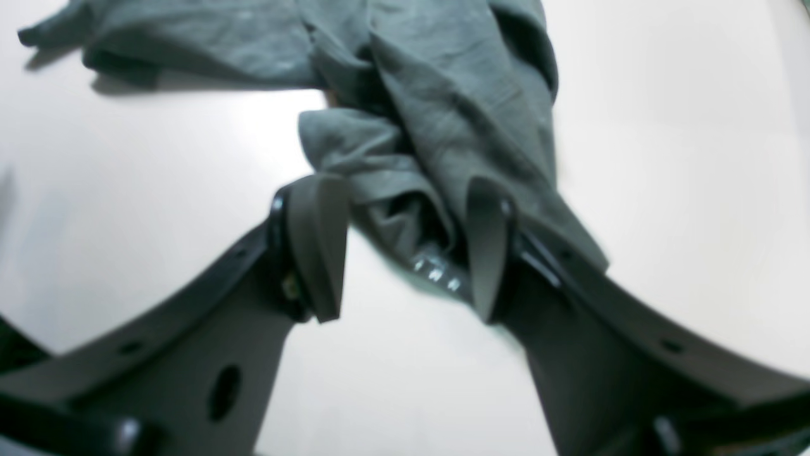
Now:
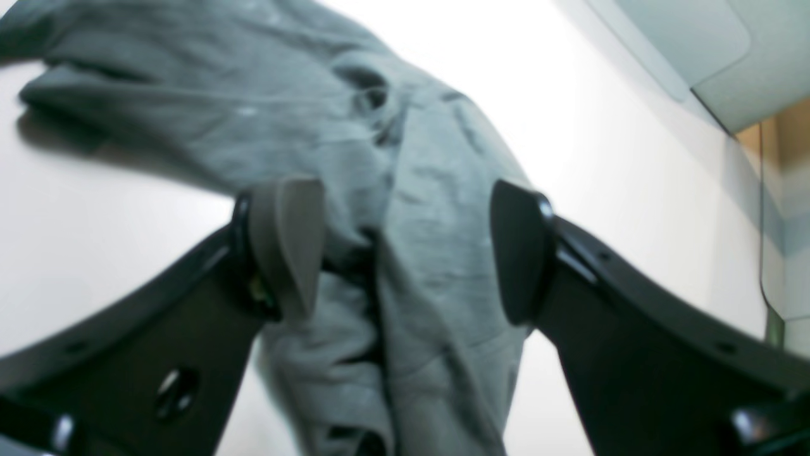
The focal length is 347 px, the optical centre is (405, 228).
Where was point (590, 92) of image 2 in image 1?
out of view
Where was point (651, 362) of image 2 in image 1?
on the gripper
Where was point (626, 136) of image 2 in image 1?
out of view
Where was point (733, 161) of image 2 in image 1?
out of view
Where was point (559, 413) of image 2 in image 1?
[630, 206]
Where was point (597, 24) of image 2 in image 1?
out of view
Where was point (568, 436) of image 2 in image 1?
[647, 225]
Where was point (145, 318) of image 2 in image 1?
on the gripper
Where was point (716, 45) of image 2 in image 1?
out of view
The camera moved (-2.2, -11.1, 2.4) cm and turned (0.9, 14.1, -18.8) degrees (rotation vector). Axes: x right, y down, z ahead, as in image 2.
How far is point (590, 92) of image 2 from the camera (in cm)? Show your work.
In image 1: out of view, so can't triangulate
Estimated depth ≈ 41.4 cm
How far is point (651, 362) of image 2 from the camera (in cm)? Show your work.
In image 1: it moves with the camera, so can't triangulate
Estimated depth ≈ 5.8 cm
